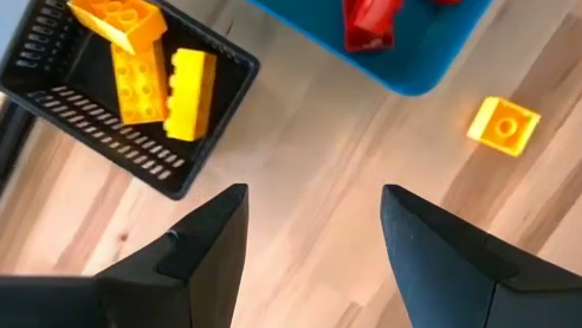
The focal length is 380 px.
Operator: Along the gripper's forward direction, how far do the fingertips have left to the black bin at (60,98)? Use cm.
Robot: approx. 18.3 centimetres
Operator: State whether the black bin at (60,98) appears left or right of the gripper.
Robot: left
